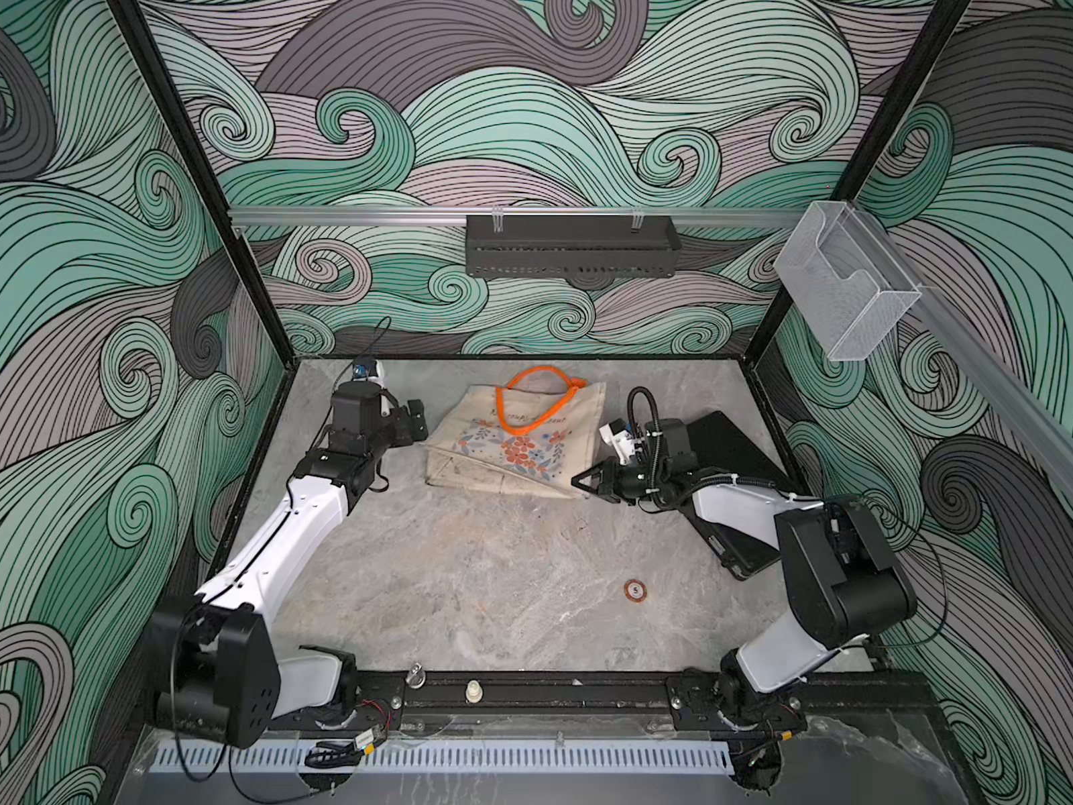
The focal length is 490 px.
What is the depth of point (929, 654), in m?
0.770
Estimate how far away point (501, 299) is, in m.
1.141
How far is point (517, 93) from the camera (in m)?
0.821
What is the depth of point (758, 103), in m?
0.835
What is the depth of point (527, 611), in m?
0.844
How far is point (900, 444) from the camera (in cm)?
82.8
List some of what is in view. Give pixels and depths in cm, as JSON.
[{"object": "cream round knob", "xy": [475, 693], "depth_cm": 72.6}, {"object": "clear round knob", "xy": [417, 678], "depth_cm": 75.2}, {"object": "black base mounting rail", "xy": [397, 695], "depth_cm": 75.5}]
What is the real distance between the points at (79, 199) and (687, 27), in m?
0.913
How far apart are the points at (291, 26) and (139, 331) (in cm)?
53.1
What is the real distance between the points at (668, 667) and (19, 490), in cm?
92.4
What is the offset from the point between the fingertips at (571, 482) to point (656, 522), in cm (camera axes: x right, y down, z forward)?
17.3, 8.5, 4.5
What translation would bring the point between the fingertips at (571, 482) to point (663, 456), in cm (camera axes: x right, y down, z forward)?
12.0, -6.7, -15.3
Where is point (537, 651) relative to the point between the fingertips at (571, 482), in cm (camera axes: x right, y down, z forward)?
-7.1, 25.8, -10.6
